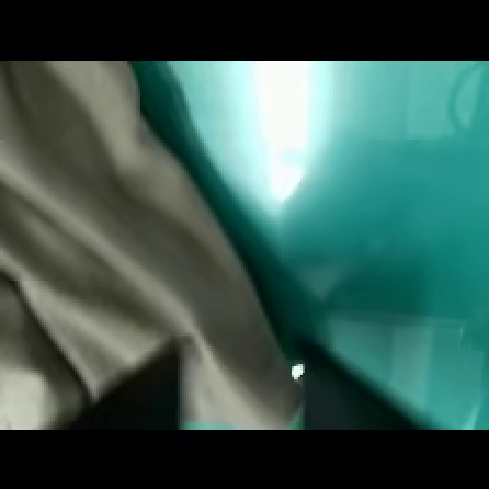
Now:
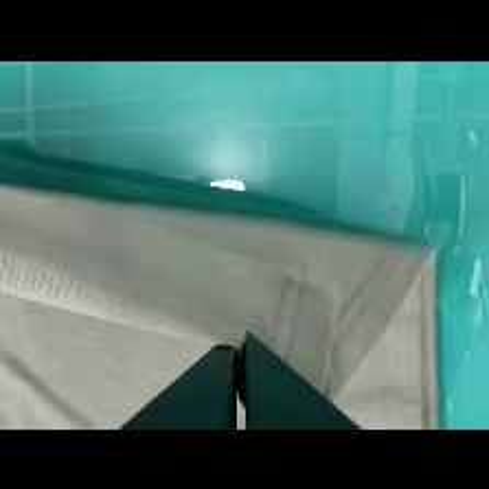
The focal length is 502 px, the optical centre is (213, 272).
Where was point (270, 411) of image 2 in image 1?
on the gripper
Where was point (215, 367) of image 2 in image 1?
on the gripper
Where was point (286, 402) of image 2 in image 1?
on the gripper
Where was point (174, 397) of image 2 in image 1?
on the gripper
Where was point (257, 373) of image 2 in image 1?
on the gripper
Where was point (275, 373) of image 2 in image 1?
on the gripper
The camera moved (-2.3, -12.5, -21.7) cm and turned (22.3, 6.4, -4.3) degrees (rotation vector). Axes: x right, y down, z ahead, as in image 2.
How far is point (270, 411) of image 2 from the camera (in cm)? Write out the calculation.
Same point in image 1: it moves with the camera, so can't triangulate
Depth ≈ 11.2 cm
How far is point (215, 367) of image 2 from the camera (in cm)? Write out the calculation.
Same point in image 1: it moves with the camera, so can't triangulate
Depth ≈ 13.6 cm
